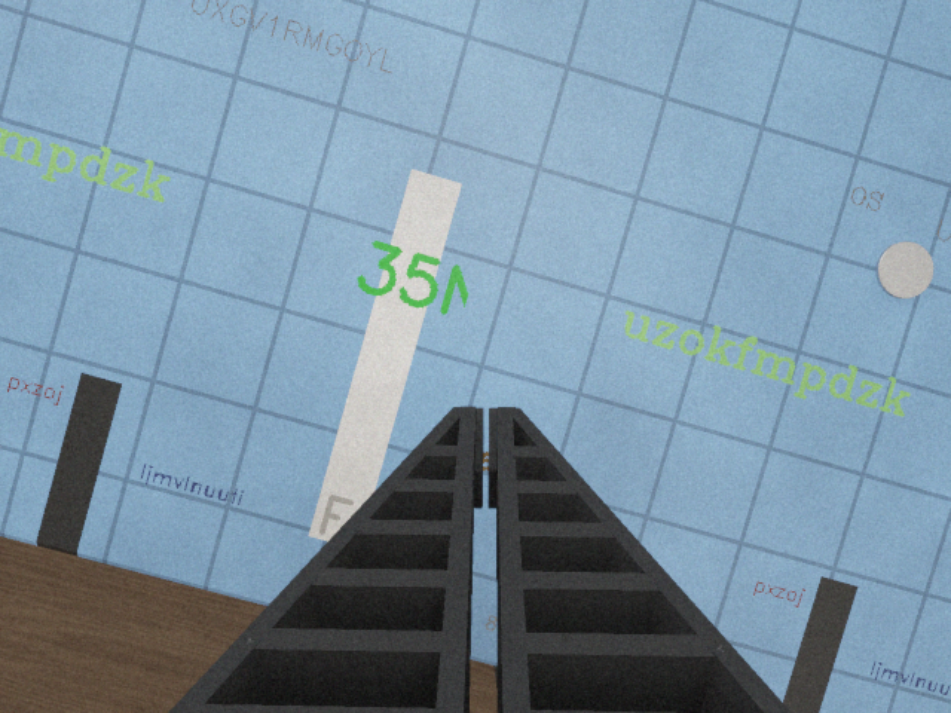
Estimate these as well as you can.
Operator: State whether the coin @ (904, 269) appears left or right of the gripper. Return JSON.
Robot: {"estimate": "right"}
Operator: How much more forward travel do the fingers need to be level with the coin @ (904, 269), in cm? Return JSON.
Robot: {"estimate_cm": 11.6}
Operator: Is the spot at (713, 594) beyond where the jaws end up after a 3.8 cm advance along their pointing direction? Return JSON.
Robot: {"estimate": true}
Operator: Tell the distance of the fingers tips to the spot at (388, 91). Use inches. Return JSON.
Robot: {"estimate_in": 5.6}
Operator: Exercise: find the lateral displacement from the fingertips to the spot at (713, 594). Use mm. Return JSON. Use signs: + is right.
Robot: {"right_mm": 76}
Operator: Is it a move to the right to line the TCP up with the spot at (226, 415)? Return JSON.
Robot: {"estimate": false}
